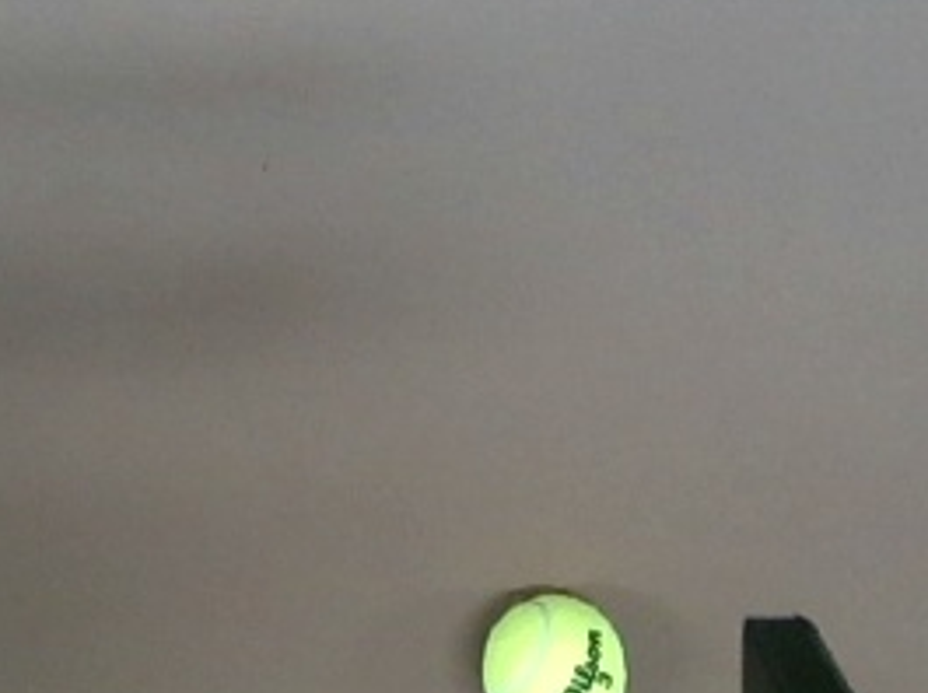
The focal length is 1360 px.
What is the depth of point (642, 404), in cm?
64.7
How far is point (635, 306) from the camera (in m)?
0.64
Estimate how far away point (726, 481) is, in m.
0.65
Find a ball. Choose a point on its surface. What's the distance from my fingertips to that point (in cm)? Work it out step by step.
Where the fingertips would meet: pixel (346, 642), depth ≈ 16.4 cm
Ball: pixel (555, 670), depth ≈ 61.8 cm
Forward = object depth − fingertip depth = 61.8 − 16.4 = 45.4 cm
Right of the fingertips ≈ 6.5 cm
Down from the fingertips ≈ 17.9 cm
Straight-line distance = √(forward² + right² + down²) = √(45.4² + 6.5² + 17.9²) = 49.2 cm
